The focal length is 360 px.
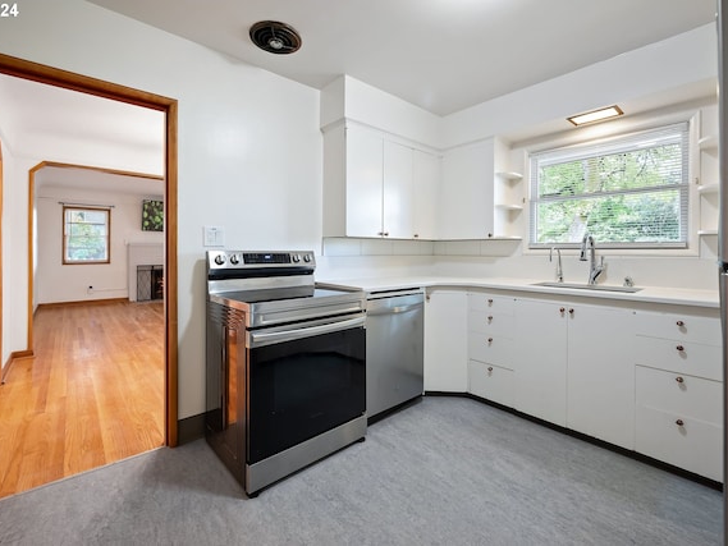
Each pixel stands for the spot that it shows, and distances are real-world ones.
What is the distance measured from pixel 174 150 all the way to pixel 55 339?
401 centimetres

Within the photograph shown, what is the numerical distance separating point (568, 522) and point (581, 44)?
2.58 m

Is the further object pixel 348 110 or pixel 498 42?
pixel 348 110

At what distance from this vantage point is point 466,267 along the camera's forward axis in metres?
3.49

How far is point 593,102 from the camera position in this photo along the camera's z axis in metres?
2.42

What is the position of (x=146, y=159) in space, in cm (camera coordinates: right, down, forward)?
(-243, -127, 408)

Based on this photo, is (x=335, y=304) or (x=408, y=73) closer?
(x=335, y=304)

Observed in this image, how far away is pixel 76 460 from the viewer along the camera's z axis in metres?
2.02

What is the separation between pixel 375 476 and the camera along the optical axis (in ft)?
6.10

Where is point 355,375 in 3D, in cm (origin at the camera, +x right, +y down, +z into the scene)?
(-5, 62, 217)

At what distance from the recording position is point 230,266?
88.4 inches

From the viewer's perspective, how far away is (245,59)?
2.39 meters

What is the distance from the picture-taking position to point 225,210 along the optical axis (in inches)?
92.1

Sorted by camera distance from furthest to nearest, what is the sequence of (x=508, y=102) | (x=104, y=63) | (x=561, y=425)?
(x=508, y=102) > (x=561, y=425) > (x=104, y=63)

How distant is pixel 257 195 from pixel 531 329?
2.07 metres

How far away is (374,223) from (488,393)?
1.55m

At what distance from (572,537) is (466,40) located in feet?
8.45

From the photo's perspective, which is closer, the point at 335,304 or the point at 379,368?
the point at 335,304

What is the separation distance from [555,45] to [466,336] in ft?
6.62

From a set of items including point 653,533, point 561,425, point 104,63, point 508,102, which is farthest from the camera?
point 508,102

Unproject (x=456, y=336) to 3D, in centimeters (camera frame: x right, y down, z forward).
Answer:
(72, 50, 281)

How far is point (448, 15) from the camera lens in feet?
6.34

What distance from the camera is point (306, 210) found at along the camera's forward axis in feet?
9.05
